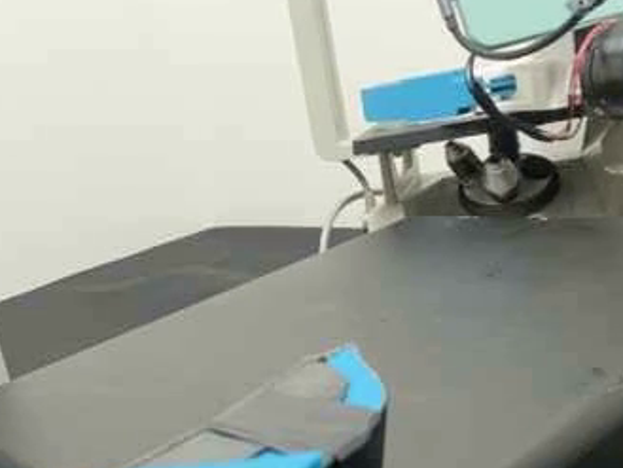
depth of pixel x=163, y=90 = 1.37 m
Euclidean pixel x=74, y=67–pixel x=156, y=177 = 0.21 m
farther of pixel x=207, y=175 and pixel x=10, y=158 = pixel x=207, y=175
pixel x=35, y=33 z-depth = 1.20 m
